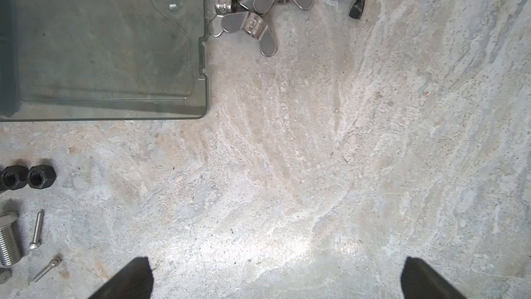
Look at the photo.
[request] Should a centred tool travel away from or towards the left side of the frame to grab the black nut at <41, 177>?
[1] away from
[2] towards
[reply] [2] towards
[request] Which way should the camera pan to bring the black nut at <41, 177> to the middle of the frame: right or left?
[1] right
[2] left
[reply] [2] left
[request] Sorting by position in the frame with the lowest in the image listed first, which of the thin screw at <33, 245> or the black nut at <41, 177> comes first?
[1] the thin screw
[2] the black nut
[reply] [1] the thin screw
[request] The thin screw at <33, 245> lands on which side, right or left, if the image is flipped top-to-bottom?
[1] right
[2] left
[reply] [2] left
